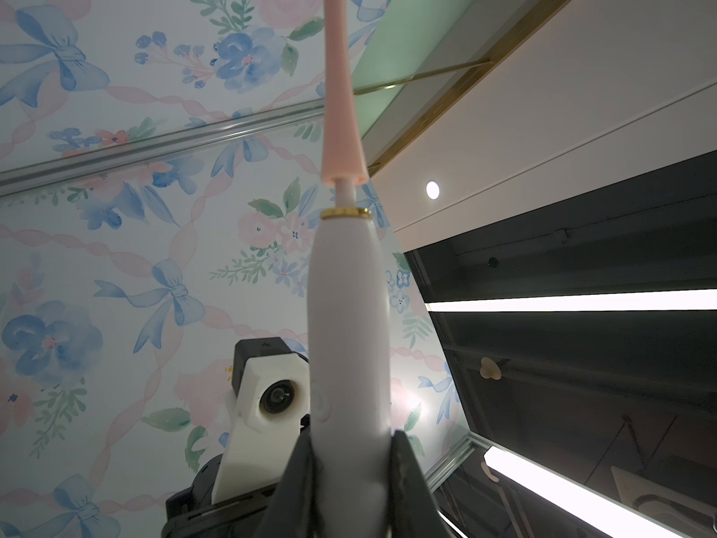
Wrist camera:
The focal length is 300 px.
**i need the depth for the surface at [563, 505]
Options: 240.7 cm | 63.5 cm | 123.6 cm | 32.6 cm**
63.5 cm

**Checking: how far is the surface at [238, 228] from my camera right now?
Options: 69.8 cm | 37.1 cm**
69.8 cm

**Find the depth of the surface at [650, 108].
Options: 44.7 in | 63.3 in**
44.7 in

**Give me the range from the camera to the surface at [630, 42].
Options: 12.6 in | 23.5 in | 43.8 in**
43.8 in

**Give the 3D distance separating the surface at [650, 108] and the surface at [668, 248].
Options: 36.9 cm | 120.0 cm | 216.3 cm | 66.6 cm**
120.0 cm

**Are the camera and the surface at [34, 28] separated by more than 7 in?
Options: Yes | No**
Yes

